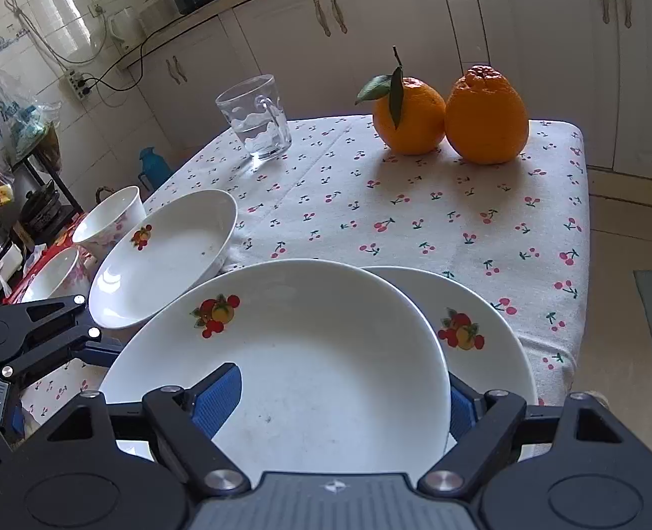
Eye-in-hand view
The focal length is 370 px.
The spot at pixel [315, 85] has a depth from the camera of 1.22 m.
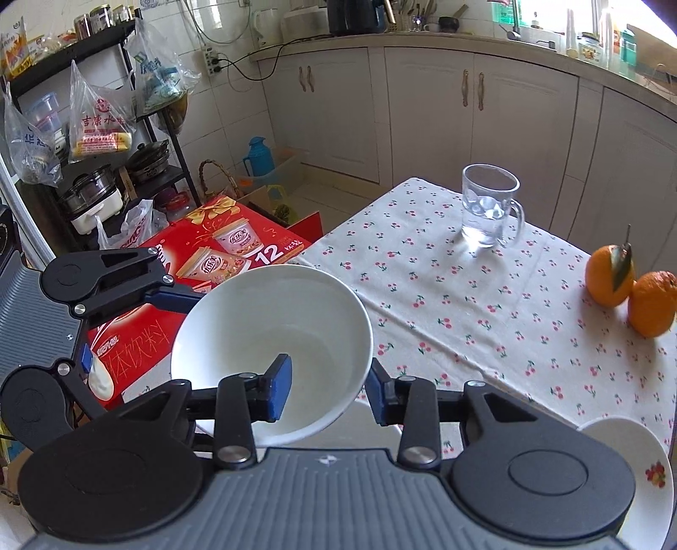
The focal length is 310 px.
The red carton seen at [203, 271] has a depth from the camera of 0.49 m.
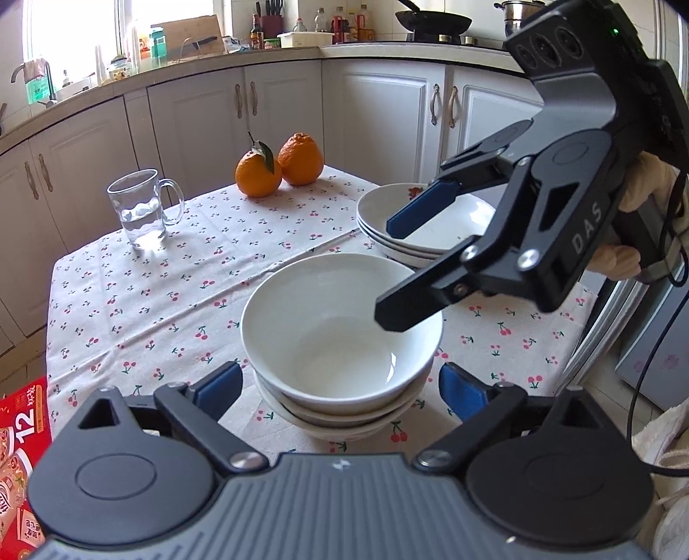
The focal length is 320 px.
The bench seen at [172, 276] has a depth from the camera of 0.35 m.
